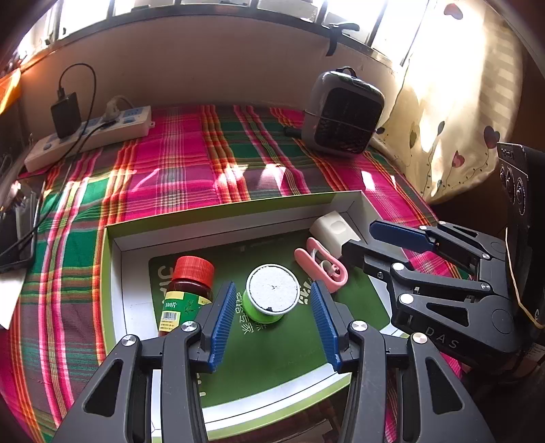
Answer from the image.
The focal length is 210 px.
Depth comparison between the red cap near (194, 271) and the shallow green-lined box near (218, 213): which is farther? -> The shallow green-lined box
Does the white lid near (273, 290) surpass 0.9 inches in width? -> Yes
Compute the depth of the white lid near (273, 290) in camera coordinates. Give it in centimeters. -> ~12.5 centimeters
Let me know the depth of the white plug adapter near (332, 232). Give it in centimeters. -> ~18.1 centimeters
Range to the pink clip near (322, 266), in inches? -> ~6.6 inches
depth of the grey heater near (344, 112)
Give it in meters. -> ~0.253 meters
